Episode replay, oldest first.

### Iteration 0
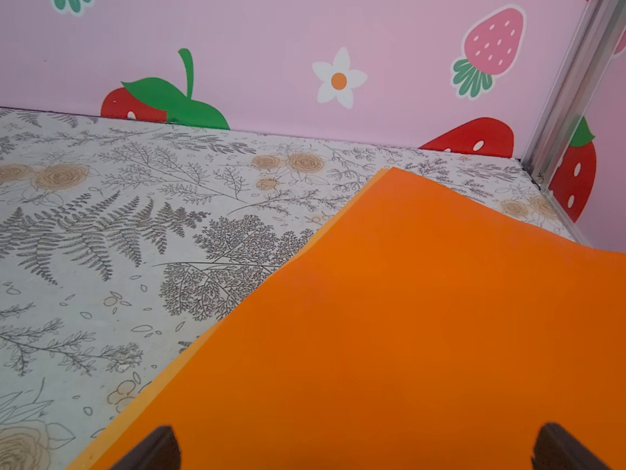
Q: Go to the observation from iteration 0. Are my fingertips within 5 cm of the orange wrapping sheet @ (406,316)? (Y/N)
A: N

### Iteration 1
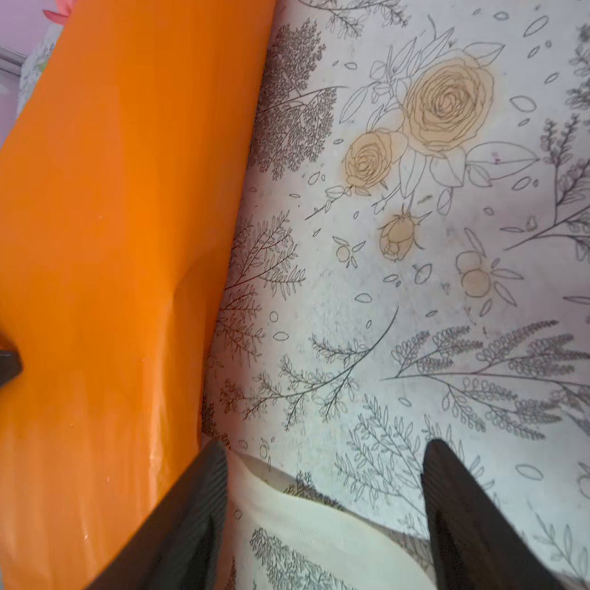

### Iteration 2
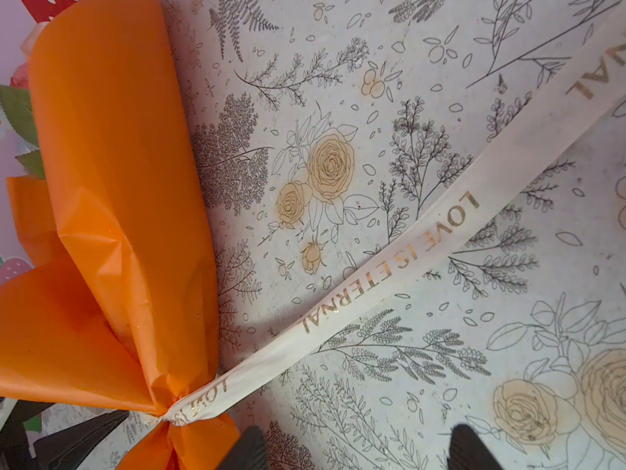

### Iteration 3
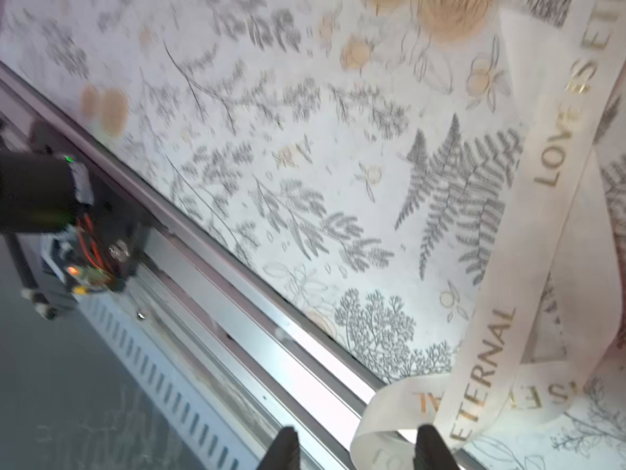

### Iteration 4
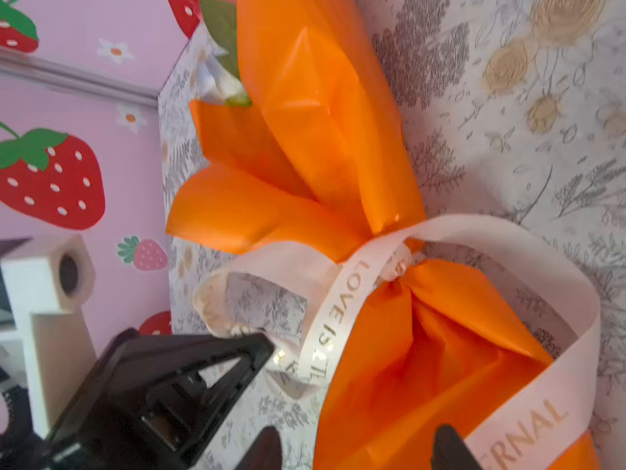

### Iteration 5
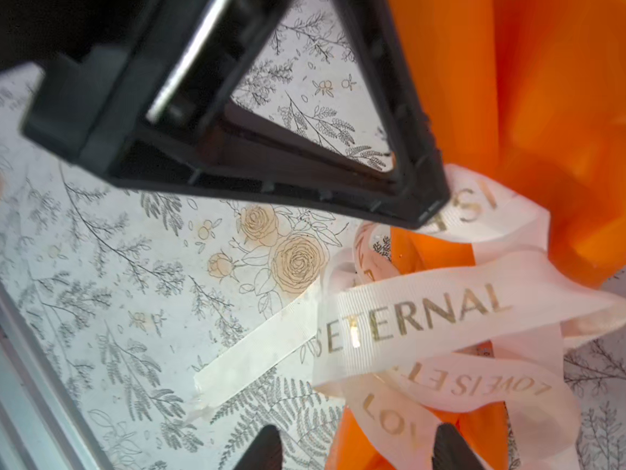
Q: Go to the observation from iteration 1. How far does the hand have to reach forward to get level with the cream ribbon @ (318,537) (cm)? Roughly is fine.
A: 4
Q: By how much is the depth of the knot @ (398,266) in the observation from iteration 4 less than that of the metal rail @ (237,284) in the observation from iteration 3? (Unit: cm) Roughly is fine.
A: 4
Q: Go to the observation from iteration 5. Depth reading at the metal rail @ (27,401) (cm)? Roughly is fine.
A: 27
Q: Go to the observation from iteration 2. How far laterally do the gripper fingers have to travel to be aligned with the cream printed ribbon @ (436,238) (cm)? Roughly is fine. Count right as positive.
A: 4
